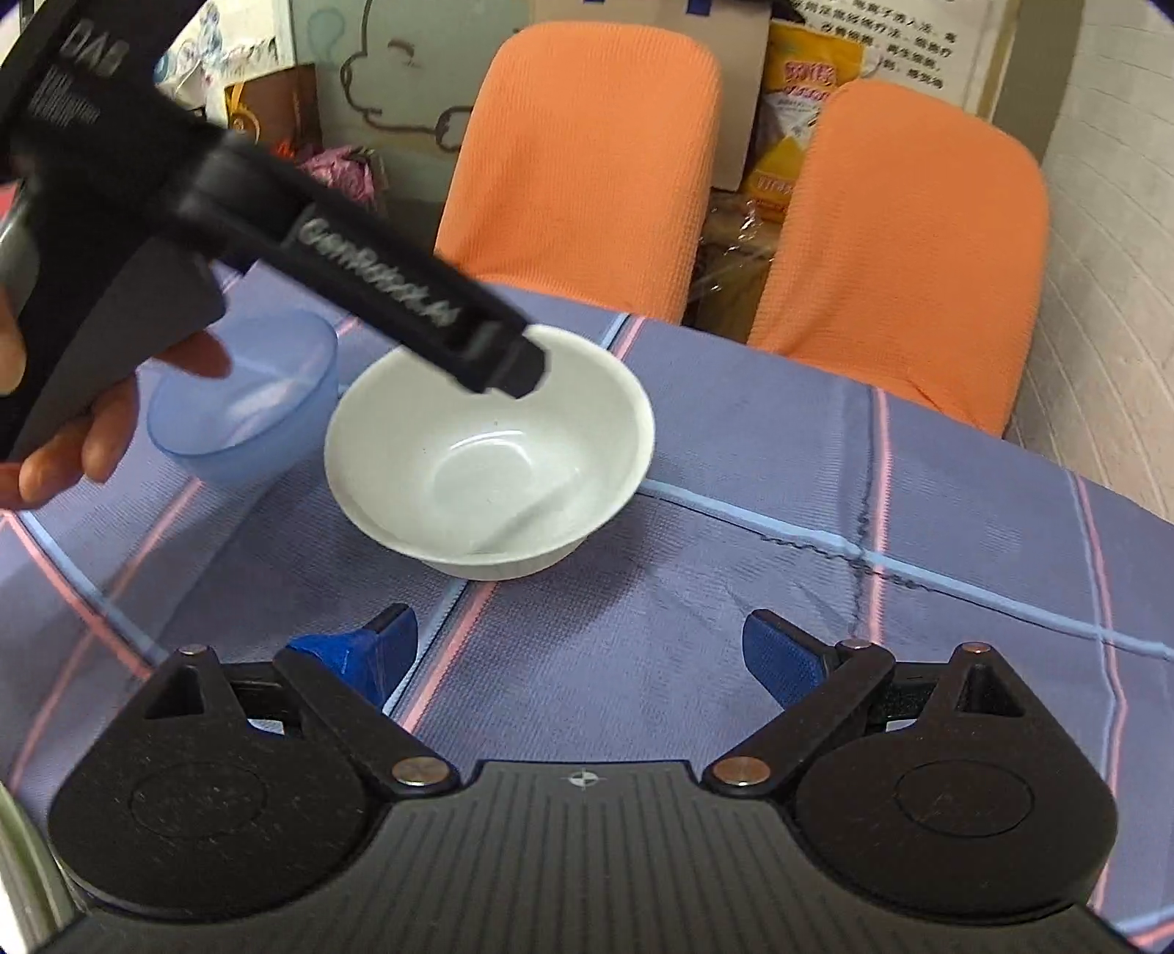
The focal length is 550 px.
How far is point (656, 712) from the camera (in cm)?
16.6
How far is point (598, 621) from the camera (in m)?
0.187
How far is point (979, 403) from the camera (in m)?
0.619
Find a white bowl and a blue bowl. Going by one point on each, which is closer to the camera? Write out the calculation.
White bowl: at (491, 485), depth ≈ 21.9 cm
Blue bowl: at (263, 442), depth ≈ 19.3 cm
Compare the depths: 19.3 < 21.9
Closer to the camera: blue bowl
